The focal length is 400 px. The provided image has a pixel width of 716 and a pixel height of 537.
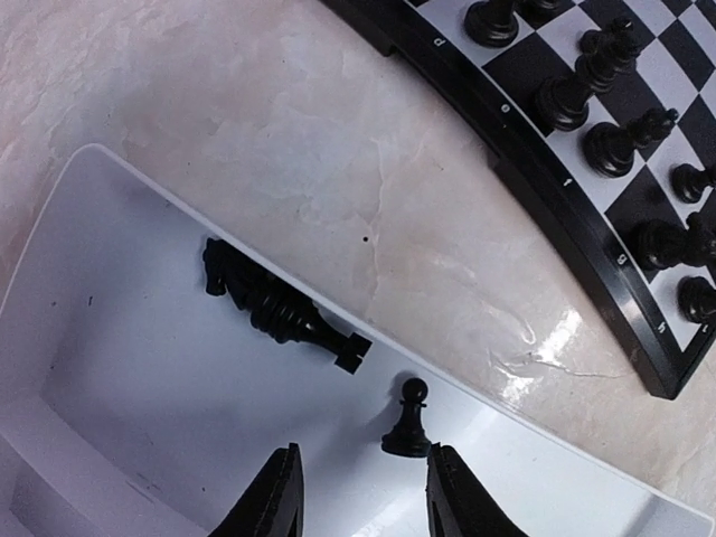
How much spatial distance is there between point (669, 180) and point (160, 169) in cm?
19.0

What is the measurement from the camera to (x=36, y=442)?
0.320ft

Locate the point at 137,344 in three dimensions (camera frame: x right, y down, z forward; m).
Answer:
(-0.077, 0.026, 0.121)

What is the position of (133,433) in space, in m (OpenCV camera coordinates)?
(-0.082, 0.060, 0.119)

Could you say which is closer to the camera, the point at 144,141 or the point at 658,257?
the point at 658,257

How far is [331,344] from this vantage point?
0.365 feet

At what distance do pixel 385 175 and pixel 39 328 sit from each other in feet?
0.441

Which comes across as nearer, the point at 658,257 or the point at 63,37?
the point at 658,257

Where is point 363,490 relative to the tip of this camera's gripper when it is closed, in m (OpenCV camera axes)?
(0.000, 0.025, 0.026)

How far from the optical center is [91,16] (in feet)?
0.431

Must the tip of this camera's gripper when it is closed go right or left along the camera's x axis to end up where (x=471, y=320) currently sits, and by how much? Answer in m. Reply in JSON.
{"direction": "right", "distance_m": 0.036}

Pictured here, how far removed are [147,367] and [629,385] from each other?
18.1 cm

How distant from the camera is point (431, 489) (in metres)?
0.092

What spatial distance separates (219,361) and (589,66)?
14.3cm

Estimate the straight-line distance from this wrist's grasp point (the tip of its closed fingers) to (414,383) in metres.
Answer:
0.033

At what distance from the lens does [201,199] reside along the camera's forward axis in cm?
12.7

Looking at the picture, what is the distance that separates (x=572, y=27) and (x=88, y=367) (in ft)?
0.736

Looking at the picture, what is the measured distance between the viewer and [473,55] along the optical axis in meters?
0.116

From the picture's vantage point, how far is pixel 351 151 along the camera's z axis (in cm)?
12.9

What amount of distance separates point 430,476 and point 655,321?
0.095 m

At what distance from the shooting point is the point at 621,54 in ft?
0.245

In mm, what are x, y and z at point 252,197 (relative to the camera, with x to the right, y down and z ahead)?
(-36, -24, 127)

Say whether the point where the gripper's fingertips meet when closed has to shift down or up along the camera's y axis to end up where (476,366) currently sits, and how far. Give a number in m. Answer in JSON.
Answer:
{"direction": "up", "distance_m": 0.018}

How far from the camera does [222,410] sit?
0.121m
